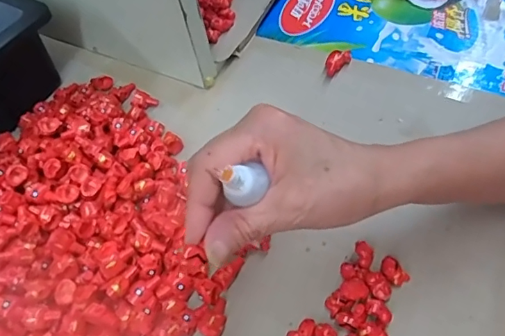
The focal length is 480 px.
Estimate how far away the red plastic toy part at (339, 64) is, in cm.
48.2
